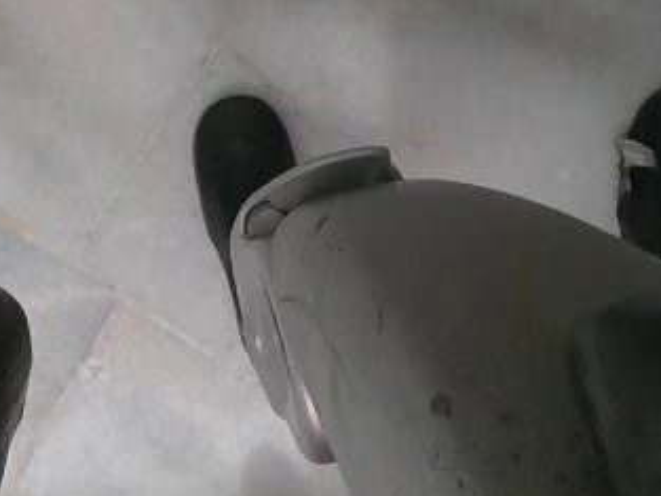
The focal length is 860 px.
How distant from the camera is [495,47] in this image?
592 mm

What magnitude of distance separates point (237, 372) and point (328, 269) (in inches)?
17.26

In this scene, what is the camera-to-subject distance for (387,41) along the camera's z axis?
1.906 feet

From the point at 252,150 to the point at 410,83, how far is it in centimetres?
12.0

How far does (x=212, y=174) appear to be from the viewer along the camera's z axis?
554 millimetres

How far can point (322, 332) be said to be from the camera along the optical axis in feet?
0.583

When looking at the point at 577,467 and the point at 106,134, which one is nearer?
the point at 577,467

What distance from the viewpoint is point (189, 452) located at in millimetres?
618

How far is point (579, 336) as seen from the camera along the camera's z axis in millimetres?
99

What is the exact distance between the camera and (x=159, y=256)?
587 mm

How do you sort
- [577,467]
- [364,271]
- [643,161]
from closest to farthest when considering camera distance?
[577,467] < [364,271] < [643,161]

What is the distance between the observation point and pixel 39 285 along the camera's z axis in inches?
22.82

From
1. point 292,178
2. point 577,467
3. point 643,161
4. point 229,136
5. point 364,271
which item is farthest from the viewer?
point 643,161

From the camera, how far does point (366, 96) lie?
1.922 ft

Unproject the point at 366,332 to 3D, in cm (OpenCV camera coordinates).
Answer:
(0.6, 1.5, 15.8)

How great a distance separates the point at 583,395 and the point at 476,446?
0.025 m

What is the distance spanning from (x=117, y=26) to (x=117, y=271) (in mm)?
163

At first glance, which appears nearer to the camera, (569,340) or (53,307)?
(569,340)

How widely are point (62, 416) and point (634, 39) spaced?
473mm

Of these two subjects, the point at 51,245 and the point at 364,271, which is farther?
the point at 51,245

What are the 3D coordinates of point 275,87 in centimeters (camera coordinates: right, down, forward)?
(-3.7, -10.7, 57.6)

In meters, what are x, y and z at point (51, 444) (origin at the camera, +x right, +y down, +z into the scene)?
(-0.202, 0.142, 0.603)

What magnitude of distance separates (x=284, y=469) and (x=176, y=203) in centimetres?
21.2
